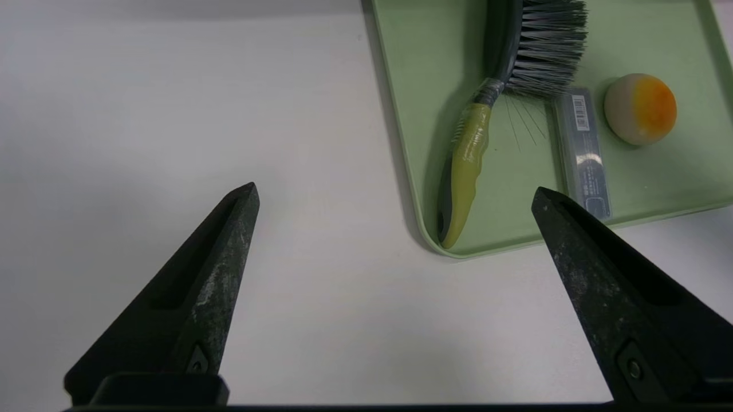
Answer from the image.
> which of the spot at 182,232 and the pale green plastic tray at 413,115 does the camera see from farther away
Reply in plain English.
The pale green plastic tray at 413,115, it's more distant.
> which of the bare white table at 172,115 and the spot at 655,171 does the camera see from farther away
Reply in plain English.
The spot at 655,171, it's more distant.
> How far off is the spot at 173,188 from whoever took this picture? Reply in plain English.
Close to 26.8 centimetres.
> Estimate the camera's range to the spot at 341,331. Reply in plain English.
I'd estimate 27.5 centimetres.
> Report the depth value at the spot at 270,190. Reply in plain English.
28.2 centimetres or so.
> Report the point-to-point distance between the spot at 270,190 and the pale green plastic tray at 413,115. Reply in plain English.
It's about 13.4 centimetres.
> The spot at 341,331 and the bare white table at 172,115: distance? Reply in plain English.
Roughly 20.6 centimetres in a straight line.
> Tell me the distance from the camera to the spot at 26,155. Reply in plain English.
The depth is 25.3 centimetres.
